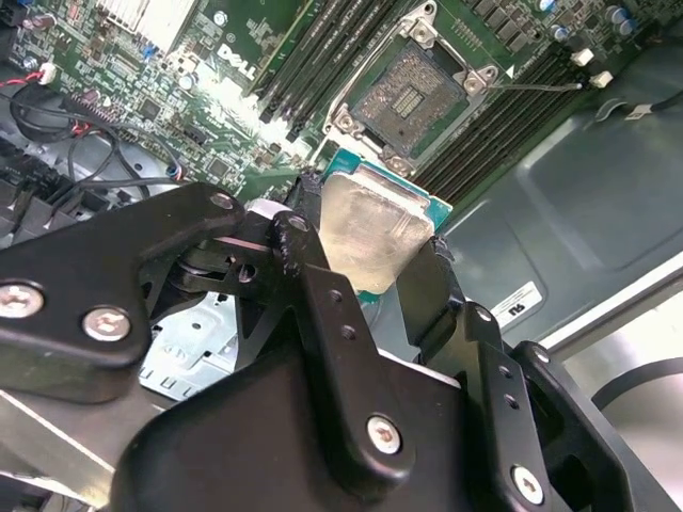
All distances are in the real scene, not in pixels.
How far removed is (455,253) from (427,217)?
171 millimetres

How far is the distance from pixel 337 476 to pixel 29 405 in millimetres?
42

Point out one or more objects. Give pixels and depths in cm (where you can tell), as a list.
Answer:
- cpu (368, 241): 15.0 cm
- thin wire lever (544, 86)

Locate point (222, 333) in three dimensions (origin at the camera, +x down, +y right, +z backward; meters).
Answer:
(0.055, -0.080, -0.291)

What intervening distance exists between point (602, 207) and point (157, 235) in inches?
8.98

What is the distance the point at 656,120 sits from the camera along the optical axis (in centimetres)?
22.8

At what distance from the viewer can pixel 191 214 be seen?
0.307 ft

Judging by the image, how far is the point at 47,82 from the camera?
0.889 ft

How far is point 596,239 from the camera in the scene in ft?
0.711

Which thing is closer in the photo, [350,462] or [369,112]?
[350,462]

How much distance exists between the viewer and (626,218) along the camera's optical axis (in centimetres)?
20.9

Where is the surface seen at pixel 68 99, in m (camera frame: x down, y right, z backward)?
(-0.102, -0.179, -0.278)

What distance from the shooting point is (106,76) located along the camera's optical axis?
0.893ft

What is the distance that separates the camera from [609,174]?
234 millimetres

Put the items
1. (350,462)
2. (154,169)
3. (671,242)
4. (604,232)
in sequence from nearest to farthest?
(350,462)
(671,242)
(604,232)
(154,169)

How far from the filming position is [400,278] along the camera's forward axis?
0.156 m

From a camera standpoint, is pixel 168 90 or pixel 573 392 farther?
pixel 168 90

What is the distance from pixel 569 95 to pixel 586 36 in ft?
0.115
